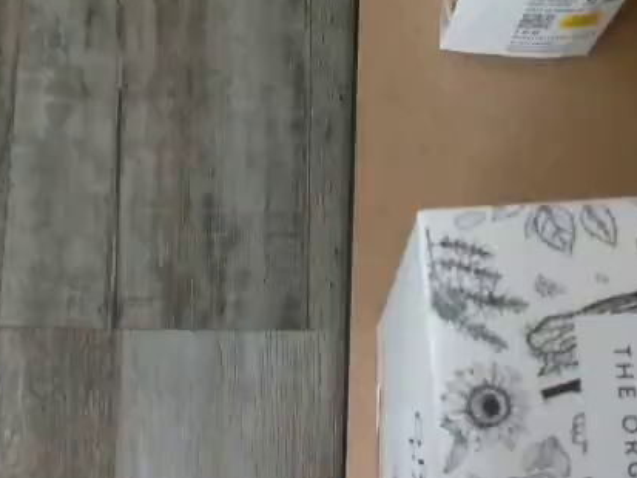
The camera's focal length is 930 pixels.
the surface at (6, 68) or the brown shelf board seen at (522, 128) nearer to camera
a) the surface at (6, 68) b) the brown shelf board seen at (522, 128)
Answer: b
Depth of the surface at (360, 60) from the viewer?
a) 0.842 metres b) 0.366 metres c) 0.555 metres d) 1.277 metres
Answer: b
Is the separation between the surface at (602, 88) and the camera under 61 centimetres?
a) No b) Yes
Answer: b
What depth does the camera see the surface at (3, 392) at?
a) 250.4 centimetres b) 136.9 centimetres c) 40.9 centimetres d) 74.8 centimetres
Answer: c
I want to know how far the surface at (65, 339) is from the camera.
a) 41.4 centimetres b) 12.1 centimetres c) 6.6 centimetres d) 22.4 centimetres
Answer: a
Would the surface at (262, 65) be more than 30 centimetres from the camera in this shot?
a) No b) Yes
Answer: b
